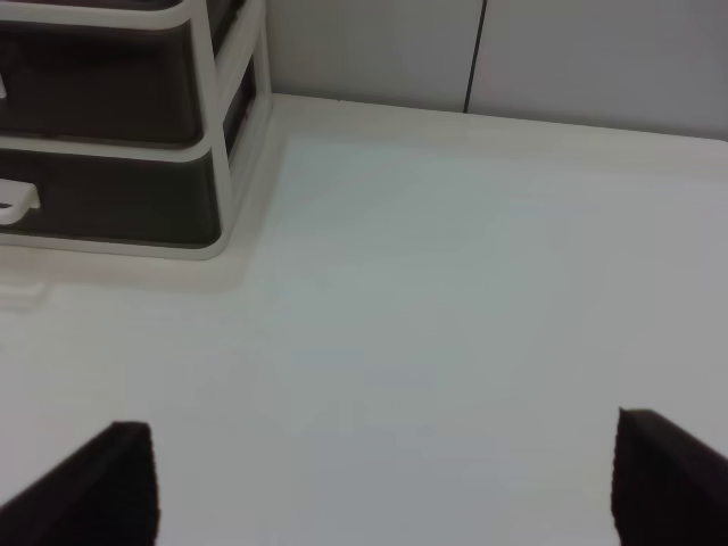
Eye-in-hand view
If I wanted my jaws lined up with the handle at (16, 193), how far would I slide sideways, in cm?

21.4 cm left.

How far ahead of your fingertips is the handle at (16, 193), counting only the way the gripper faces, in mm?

336 mm.

